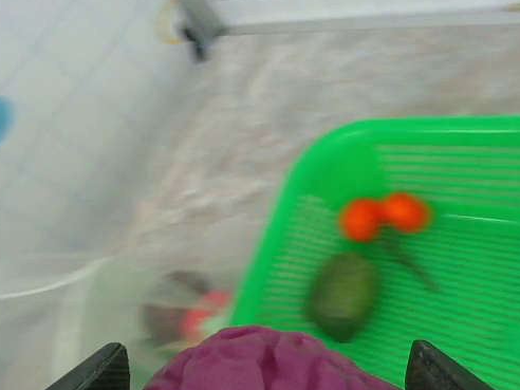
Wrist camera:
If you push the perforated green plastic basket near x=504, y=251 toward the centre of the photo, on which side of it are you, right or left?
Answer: Right
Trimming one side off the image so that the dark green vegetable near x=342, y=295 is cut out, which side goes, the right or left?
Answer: Right
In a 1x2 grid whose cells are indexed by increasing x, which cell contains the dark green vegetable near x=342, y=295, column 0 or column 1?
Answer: Column 1
